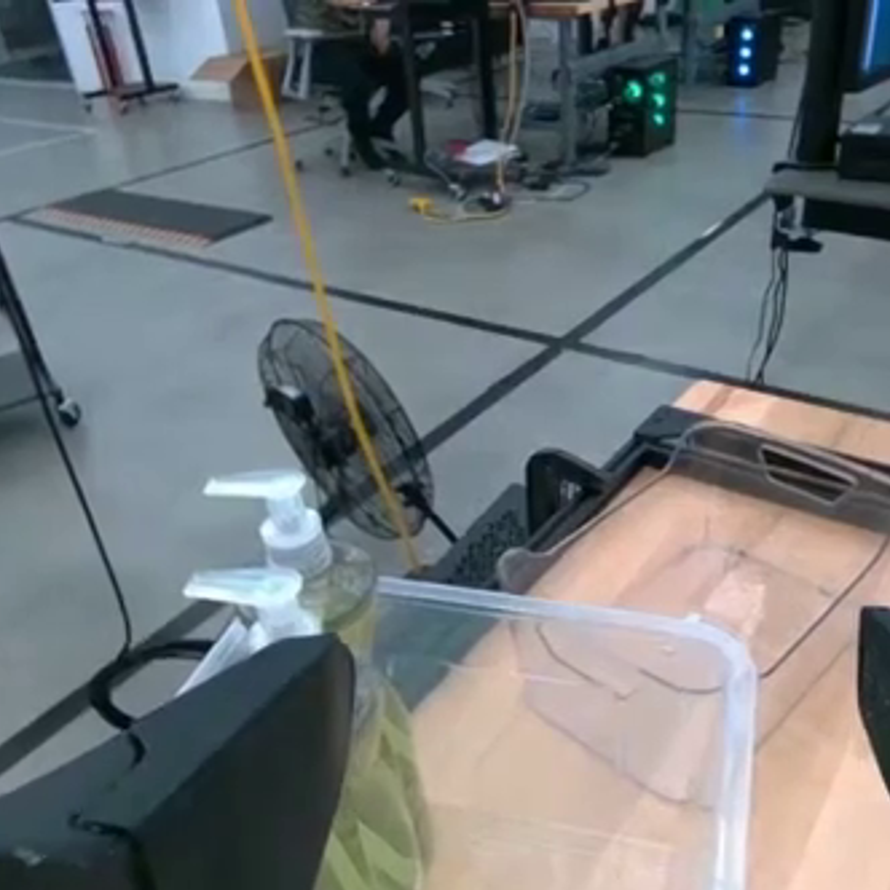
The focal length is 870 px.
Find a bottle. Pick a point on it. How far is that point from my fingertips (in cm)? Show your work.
Where the fingertips would meet: pixel (596, 642), depth ≈ 11.0 cm
Bottle: pixel (333, 564), depth ≈ 37.6 cm
Ahead = object depth − fingertip depth = 37.6 − 11.0 = 26.6 cm
Right of the fingertips ≈ -8.9 cm
Down from the fingertips ≈ 1.3 cm
Distance = √(ahead² + right² + down²) = √(26.6² + (-8.9)² + 1.3²) = 28.1 cm
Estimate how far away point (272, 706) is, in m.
0.080
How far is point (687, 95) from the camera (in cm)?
602.9
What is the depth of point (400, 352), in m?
3.032
